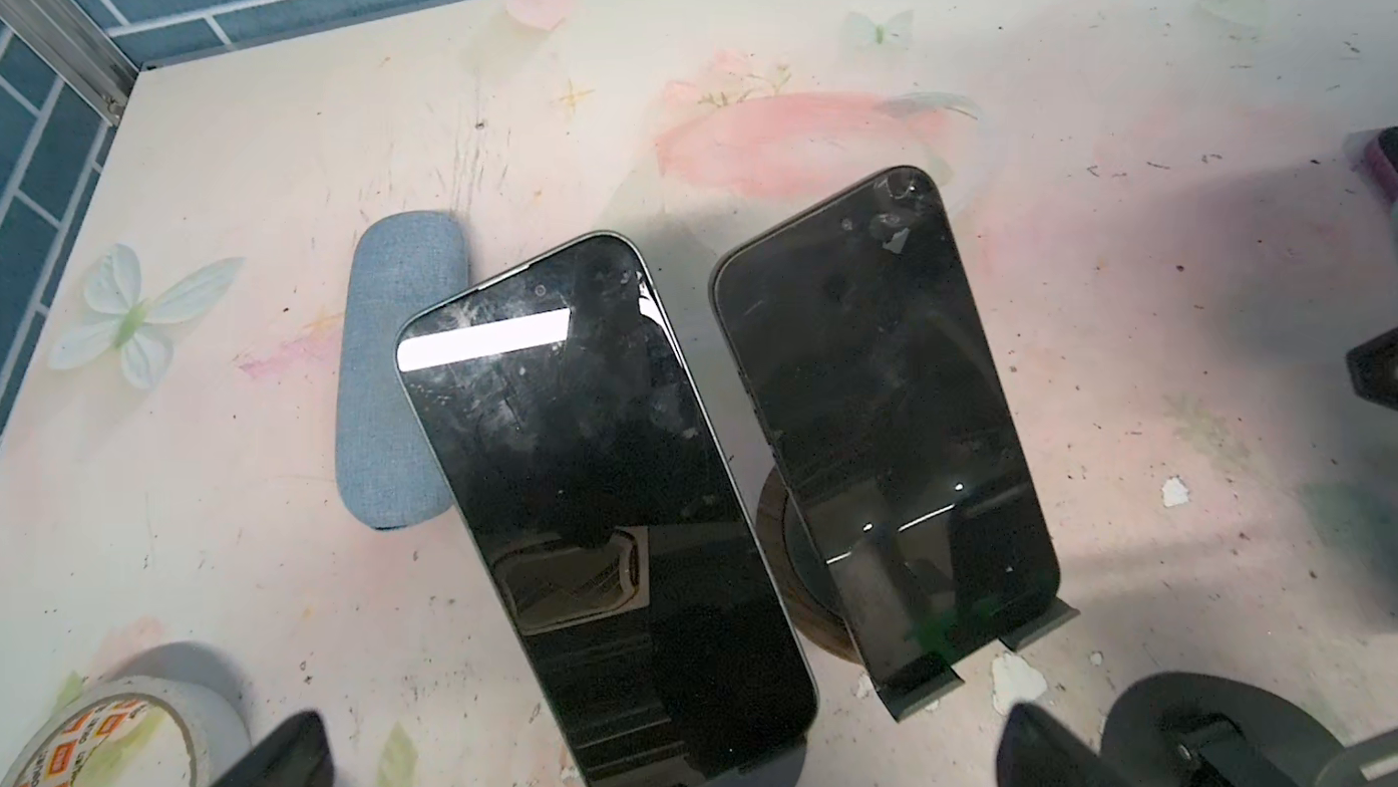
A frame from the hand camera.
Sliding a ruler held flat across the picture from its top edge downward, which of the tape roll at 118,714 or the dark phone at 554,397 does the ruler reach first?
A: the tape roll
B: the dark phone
B
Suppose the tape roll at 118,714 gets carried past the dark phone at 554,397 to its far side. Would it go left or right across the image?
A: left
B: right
B
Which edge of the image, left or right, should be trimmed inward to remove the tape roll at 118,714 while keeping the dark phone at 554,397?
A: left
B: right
A
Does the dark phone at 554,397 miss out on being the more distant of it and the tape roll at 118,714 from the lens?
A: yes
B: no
A
